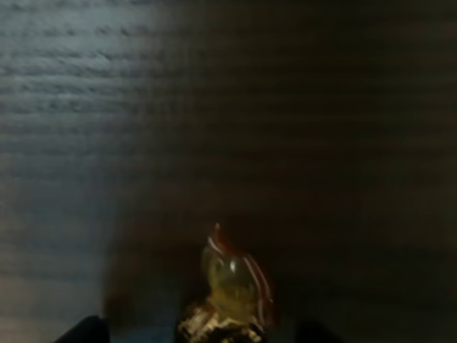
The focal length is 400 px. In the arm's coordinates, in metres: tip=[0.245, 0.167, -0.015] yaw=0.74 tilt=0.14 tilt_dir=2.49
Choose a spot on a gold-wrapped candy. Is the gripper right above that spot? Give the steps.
Gold-wrapped candy: at (228, 309)
Where the gripper would land: (208, 319)
Offset right in the image: about 0.004 m
Offset up in the image: about 0.012 m
Image right, in the arm's axes = (cos(yaw), sin(yaw)) = (cos(0.74), sin(0.74)) = (0.738, 0.674)
Image up, in the arm's axes = (-sin(yaw), cos(yaw)) = (-0.674, 0.738)
Move = offset right * image right + offset up * image up = 0.004 * (0.738, 0.674) + 0.012 * (-0.674, 0.738) = (-0.005, 0.012) m
New position = tip + move = (0.245, 0.167) + (-0.005, 0.012) = (0.240, 0.179) m
Distance to move = sqrt((-0.005)^2 + 0.012^2) = 0.013 m
Lined up (within 0.02 m)? 0.013 < 0.02, so yes
